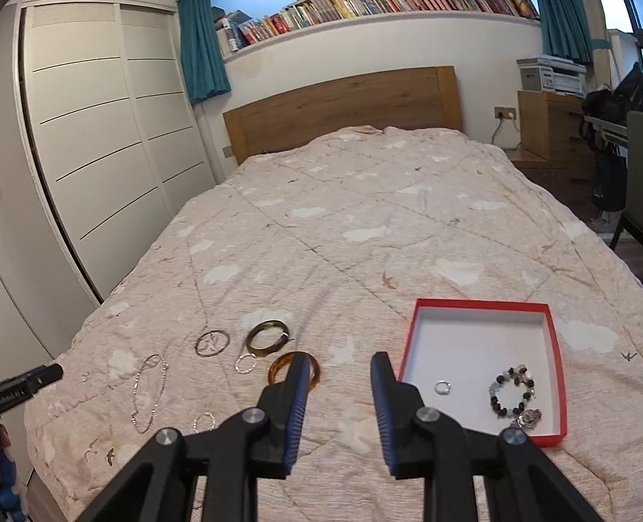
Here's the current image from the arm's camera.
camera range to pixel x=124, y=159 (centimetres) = 122.3
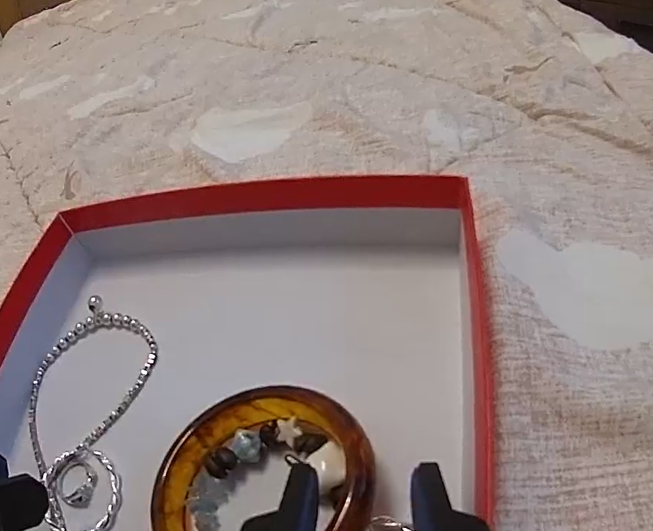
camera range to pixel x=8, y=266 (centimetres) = 26.2
